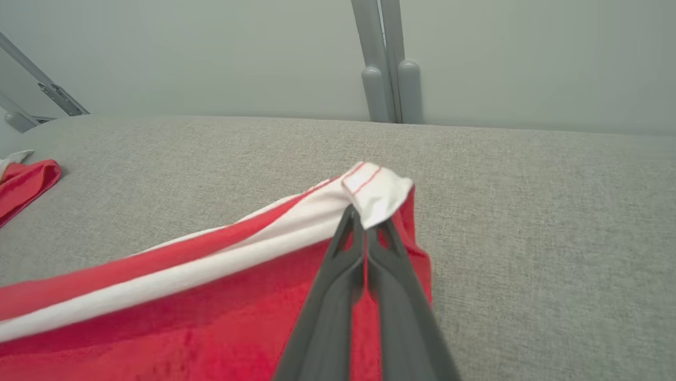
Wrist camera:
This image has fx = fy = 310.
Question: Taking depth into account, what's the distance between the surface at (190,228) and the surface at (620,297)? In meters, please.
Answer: About 0.290 meters, straight-line.

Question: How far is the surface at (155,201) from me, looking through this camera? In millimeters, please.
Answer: 281 millimeters or so.

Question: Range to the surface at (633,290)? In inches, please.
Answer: The depth is 6.3 inches.

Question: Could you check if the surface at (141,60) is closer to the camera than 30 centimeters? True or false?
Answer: False.

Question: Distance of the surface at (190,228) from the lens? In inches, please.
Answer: 9.9 inches, roughly.

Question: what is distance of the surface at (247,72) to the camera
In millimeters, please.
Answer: Approximately 624 millimeters.

